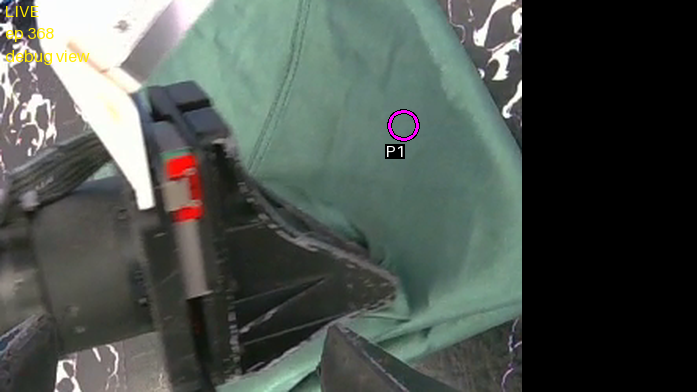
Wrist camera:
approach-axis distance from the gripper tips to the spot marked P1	161 mm
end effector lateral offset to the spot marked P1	107 mm to the right
